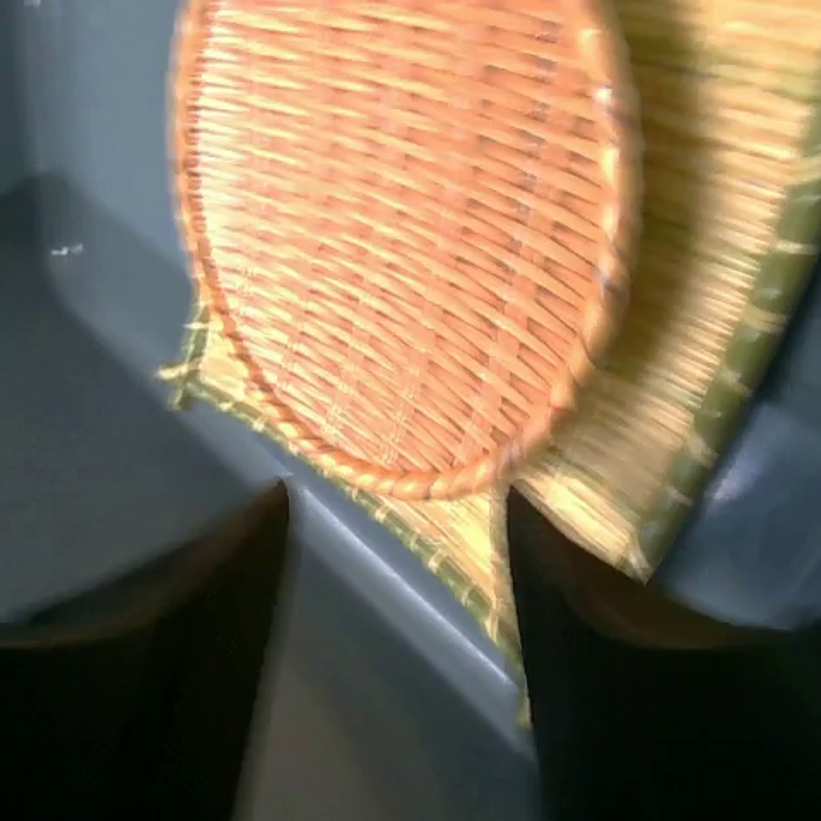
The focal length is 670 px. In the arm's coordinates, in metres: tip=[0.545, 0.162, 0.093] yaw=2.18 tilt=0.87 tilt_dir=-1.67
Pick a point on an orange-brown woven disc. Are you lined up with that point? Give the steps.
Orange-brown woven disc: at (404, 175)
Going straight down, the gripper lands at: (480, 451)
Gap right in the picture ≈ -0.026 m
Gap up in the picture ≈ 0.066 m
Picture right, in the arm's axes = (cos(yaw), sin(yaw)) = (cos(2.18), sin(2.18)) = (-0.572, 0.820)
Picture up, in the arm's axes = (-sin(yaw), cos(yaw)) = (-0.820, -0.572)
Move = gap right × picture right + gap up × picture up = -0.026 × (-0.572, 0.820) + 0.066 × (-0.820, -0.572) = (-0.039, -0.059) m
New position = tip + move = (0.545, 0.162) + (-0.039, -0.059) = (0.506, 0.103) m
Length of the move = √((-0.039)² + (-0.059)²) = 0.071 m
Lined up (within 0.02 m)? 0.071 ≥ 0.02, so no
